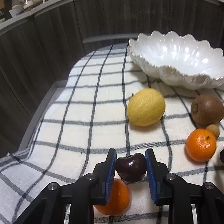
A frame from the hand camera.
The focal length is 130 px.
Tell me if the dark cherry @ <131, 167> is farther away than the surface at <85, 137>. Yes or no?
No.

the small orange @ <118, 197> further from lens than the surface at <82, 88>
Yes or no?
No.

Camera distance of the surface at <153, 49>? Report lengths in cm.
36 cm.

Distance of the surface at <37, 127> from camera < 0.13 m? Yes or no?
No.

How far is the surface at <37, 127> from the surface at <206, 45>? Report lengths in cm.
52 cm.

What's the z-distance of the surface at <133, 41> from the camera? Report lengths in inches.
13 in.

